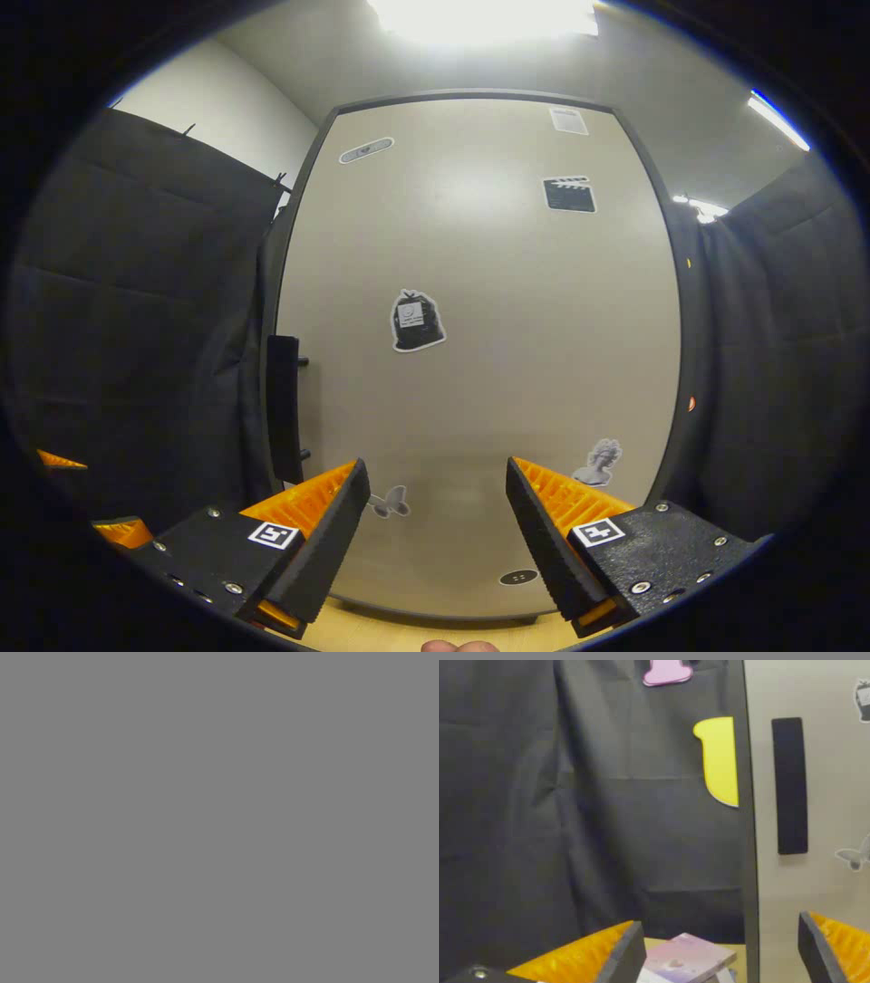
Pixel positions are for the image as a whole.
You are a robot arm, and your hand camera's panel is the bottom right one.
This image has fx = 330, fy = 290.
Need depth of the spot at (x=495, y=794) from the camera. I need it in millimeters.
about 907 millimeters
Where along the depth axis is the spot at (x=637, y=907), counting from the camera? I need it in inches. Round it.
about 42 inches
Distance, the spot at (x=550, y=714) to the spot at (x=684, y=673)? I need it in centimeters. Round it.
about 51 centimeters
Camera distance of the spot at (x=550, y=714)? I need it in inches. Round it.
about 42 inches
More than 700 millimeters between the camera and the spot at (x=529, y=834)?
yes
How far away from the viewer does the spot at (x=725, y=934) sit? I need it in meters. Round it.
about 1.00 meters
